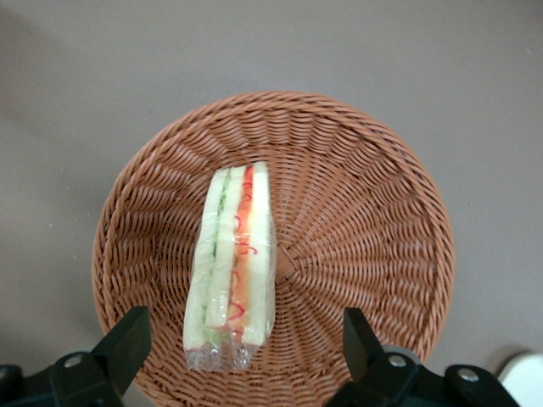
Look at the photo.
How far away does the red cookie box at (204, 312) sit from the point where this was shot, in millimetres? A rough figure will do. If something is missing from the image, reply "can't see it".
can't see it

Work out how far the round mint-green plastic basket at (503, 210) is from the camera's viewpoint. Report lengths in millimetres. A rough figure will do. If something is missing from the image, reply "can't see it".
can't see it

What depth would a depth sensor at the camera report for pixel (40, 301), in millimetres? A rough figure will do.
Pixel (40, 301) sits about 306 millimeters away.

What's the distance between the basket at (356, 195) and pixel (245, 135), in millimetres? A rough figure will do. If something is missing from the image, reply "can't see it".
~115 millimeters

